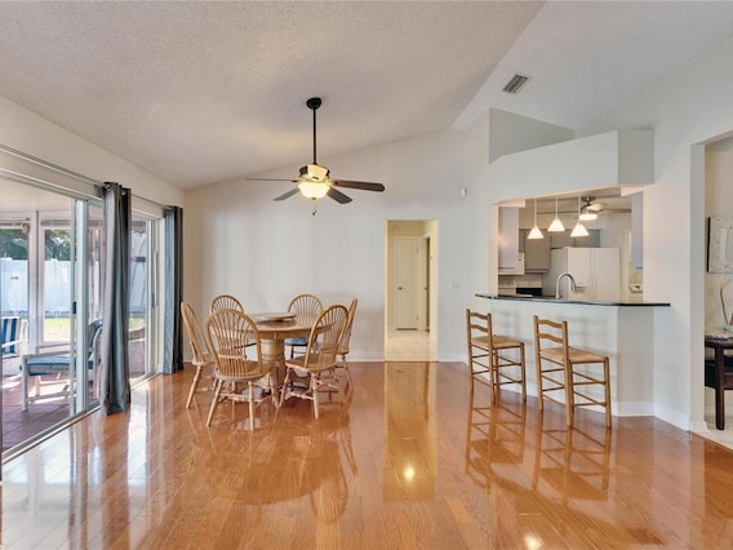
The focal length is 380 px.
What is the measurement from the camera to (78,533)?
1.87 m

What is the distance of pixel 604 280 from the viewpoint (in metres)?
6.70

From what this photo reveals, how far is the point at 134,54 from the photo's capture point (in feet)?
7.87

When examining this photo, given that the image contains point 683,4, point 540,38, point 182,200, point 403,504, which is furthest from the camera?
point 182,200

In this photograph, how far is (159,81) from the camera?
2.77m

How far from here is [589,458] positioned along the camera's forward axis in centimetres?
283

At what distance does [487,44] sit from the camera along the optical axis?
11.6 ft

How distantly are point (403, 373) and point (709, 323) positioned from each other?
3222 millimetres

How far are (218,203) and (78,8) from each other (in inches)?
153

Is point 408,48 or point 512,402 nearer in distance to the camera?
point 408,48

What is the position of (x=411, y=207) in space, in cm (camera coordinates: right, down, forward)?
(68, -105, 590)

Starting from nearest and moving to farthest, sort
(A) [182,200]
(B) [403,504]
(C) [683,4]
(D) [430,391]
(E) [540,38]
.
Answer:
(B) [403,504] → (C) [683,4] → (E) [540,38] → (D) [430,391] → (A) [182,200]

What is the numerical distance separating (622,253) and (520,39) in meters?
4.78

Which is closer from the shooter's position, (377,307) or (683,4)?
(683,4)

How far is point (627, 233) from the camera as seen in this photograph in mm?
6803

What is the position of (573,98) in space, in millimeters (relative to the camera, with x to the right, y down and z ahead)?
(2393, -2045, 4502)

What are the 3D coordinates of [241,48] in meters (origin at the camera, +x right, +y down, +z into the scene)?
(-0.89, -1.60, 2.64)

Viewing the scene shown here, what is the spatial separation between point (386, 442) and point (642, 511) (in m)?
1.61

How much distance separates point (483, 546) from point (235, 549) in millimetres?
1201

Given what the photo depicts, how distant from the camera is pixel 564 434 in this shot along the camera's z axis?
3260 millimetres

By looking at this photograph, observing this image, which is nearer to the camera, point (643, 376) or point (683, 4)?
point (683, 4)

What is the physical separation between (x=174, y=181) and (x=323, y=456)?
4.27m

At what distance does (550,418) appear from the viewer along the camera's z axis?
3620mm
